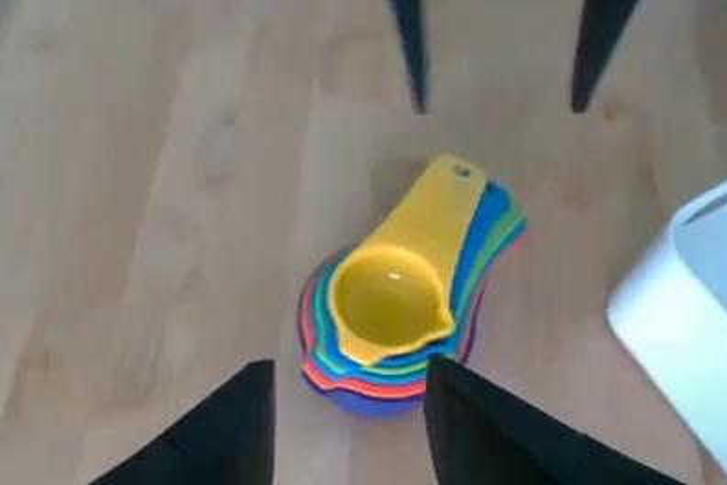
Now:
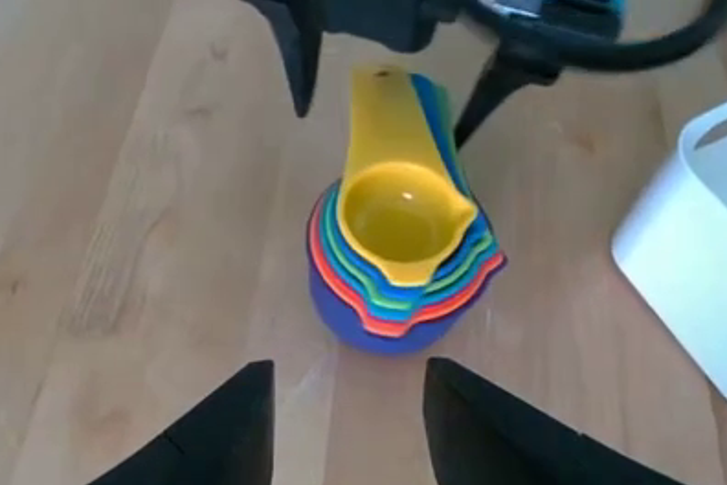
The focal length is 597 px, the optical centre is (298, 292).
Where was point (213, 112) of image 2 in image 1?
[227, 181]
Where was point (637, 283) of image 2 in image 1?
[632, 349]
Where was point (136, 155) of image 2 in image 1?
[155, 227]
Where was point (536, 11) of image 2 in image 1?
moved
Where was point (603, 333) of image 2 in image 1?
[599, 395]
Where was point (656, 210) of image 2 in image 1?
[647, 288]
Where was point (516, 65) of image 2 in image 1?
moved
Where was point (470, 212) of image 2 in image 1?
moved
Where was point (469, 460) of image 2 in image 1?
on the gripper
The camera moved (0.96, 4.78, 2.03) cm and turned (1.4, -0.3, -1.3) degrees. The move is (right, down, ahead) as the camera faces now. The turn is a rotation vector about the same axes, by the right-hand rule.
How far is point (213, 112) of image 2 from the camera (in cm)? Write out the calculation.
Match in image 1: (227, 181)
Lens distortion: small
Without the rotation = (227, 181) rotated by (-1.4, 0.3, 1.3) degrees = (233, 195)
Disparity in y = 195 - 112 = 83 px
Pixels from centre = 195 - 292 = -97 px
Depth = (focal length · move down - pixels from centre · move ahead) / disparity = (597 · 4.78 - (-97) · 2.03) / 83 = (2853.66 - (-196.91)) / 83 = 3050.57 / 83 = 36.8 cm
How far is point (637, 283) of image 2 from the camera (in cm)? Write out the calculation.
Match in image 1: (632, 349)
Lens distortion: small
Without the rotation = (632, 349) rotated by (-1.4, 0.3, 1.3) degrees = (636, 372)
Disparity in y = 372 - 283 = 89 px
Pixels from centre = 372 - 292 = 80 px
Depth = (focal length · move down - pixels from centre · move ahead) / disparity = (597 · 4.78 - 80 · 2.03) / 89 = (2853.66 - 162.4) / 89 = 2691.26 / 89 = 30.2 cm
